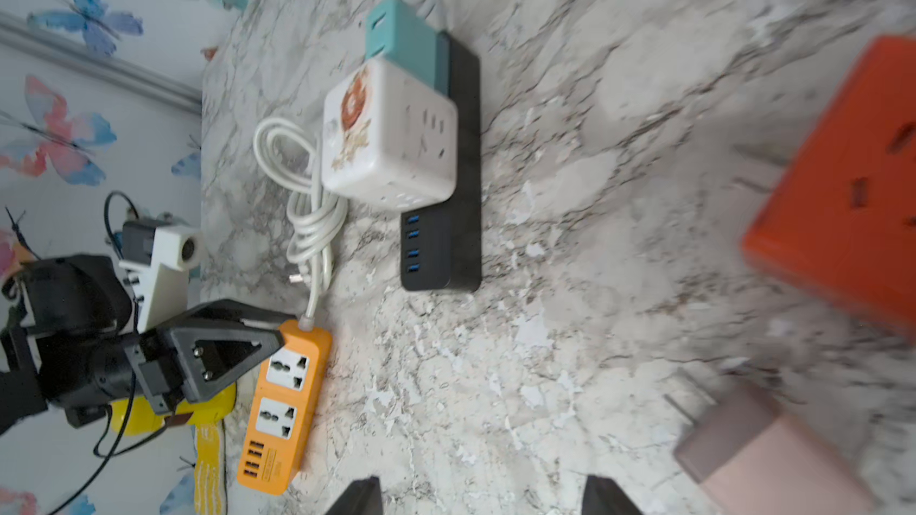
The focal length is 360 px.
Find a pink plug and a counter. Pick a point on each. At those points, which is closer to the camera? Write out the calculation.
Pink plug: pixel (765, 468), depth ≈ 13.2 cm
Counter: pixel (511, 366), depth ≈ 23.2 cm
Compare the depths: 13.2 < 23.2
Answer: pink plug
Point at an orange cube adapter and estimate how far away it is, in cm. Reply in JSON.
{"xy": [877, 197], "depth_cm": 9.5}
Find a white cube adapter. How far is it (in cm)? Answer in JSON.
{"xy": [387, 135], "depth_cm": 17.9}
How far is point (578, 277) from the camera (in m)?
0.207
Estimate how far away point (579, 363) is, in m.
0.205
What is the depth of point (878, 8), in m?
0.138
